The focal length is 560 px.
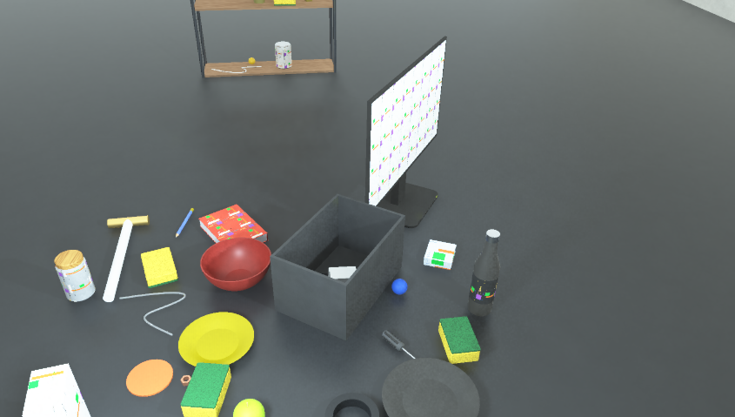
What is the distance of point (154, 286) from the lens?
143.0 cm

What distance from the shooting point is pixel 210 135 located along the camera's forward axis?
2116mm

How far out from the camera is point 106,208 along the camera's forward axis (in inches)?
67.38

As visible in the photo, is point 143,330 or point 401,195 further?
point 401,195

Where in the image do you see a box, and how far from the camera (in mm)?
(439, 254), 1523 mm

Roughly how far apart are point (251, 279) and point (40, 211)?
791 millimetres

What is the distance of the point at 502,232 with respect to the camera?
1.653 meters

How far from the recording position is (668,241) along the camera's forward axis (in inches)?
64.38

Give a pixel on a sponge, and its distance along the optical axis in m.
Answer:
[458, 339], 1.256 m

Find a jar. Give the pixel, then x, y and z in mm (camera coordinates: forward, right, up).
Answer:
(74, 275), at (1334, -695, -159)

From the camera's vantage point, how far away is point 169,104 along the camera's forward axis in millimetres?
2337

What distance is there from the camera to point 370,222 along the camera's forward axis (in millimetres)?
1480

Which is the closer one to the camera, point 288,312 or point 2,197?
point 288,312

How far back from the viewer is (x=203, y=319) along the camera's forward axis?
1319 millimetres

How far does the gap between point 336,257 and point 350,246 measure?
0.052 metres

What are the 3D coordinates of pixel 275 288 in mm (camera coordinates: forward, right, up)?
(1329, -218, -189)

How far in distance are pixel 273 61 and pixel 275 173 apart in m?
1.047

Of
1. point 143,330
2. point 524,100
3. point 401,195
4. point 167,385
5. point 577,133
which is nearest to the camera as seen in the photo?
point 167,385

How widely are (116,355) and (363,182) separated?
0.919 meters

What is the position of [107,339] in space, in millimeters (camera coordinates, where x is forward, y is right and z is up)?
(1287, -595, -299)
